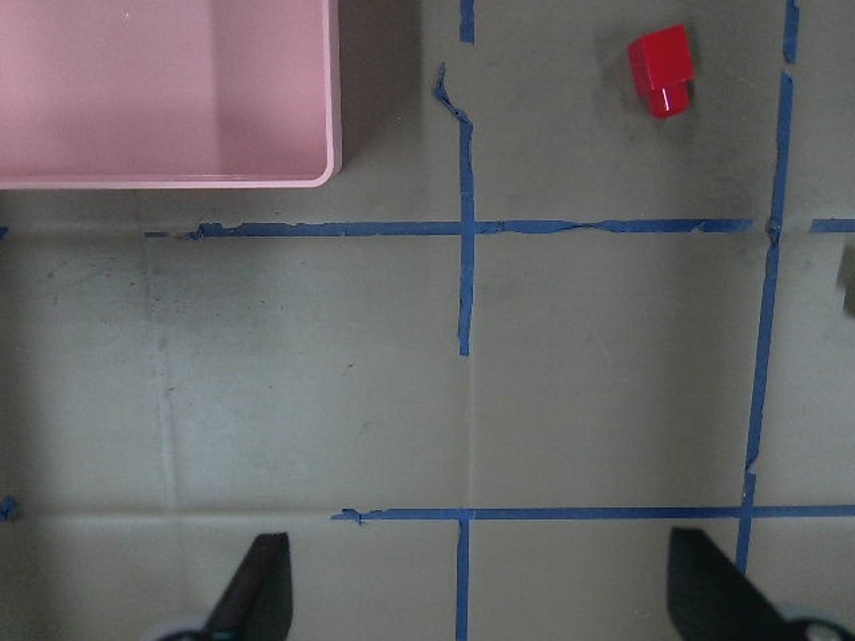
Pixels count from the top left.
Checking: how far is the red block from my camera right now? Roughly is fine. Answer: about 427 mm
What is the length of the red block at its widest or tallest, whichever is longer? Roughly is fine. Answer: about 57 mm
